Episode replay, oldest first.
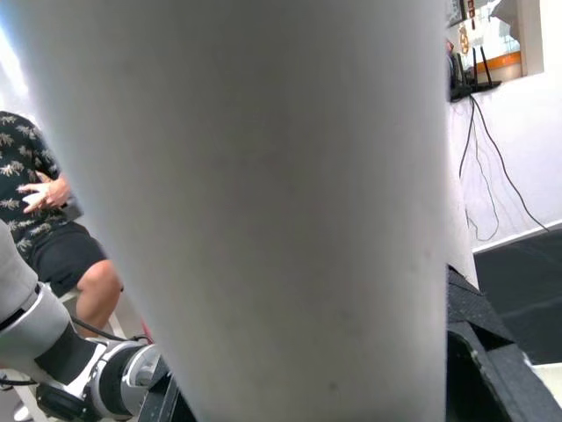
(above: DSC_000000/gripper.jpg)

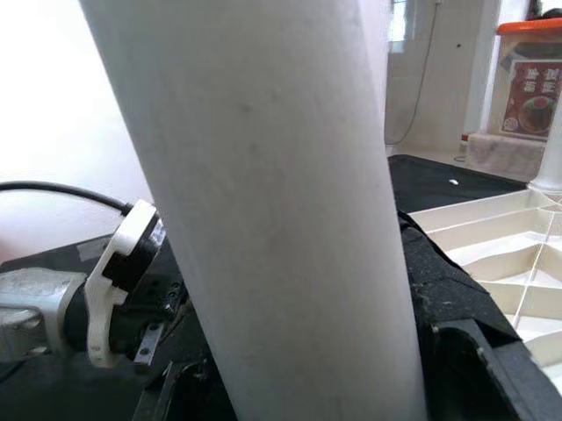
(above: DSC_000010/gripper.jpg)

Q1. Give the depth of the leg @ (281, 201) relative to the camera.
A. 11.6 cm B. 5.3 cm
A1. B.

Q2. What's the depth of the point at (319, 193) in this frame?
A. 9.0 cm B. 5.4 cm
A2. B.

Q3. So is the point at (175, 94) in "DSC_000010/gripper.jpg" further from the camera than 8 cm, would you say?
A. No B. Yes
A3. A.

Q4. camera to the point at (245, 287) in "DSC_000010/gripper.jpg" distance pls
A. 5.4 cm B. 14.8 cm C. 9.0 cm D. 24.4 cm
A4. A.

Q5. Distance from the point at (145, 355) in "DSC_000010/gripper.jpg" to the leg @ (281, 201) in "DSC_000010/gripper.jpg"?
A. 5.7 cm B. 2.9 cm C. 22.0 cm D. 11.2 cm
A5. C.

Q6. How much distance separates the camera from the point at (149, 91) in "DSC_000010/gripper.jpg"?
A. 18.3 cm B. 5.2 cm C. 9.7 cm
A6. B.

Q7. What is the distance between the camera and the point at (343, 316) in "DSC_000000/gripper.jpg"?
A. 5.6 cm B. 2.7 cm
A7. A.

